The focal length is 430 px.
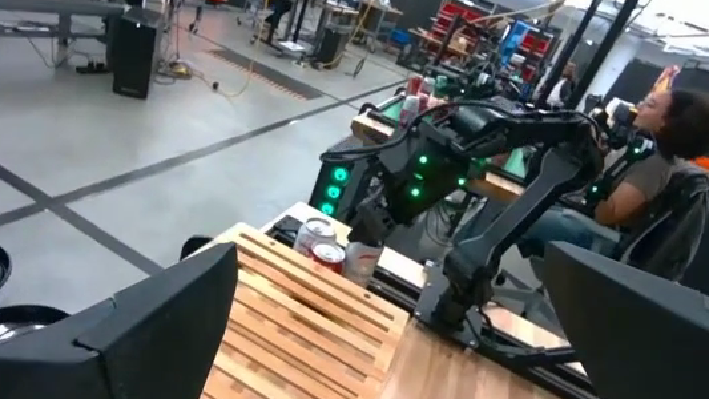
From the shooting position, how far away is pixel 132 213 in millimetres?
2135

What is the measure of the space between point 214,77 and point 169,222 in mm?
2553

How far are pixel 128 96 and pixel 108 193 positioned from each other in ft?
4.561

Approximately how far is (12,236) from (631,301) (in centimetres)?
221.4

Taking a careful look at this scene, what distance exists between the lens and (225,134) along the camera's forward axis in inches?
129.36

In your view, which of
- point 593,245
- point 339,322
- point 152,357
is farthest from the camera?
point 593,245

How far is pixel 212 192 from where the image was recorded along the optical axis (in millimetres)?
2549

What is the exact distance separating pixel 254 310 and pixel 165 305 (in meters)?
0.407

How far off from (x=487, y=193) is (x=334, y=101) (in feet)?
11.469

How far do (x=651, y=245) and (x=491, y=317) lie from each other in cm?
165.3

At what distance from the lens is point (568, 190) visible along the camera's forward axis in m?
0.705

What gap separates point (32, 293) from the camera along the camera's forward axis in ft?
5.135

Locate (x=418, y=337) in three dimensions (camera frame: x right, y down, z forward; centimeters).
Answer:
(11.2, 24.2, 76.3)

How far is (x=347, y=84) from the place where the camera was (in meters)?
5.586

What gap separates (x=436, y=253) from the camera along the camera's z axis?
267.6 centimetres

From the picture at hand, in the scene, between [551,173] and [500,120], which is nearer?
[500,120]

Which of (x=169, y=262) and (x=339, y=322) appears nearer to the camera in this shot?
(x=339, y=322)

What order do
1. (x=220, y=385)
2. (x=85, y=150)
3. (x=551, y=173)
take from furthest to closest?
(x=85, y=150) → (x=551, y=173) → (x=220, y=385)

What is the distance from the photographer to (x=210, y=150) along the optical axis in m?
2.989

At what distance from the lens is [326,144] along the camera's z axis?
3863 millimetres

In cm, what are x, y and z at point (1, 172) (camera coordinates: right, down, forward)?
(-169.9, -13.2, 205.4)

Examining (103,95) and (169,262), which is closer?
(169,262)

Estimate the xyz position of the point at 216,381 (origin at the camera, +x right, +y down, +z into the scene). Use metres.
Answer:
(-0.119, 0.157, 0.374)
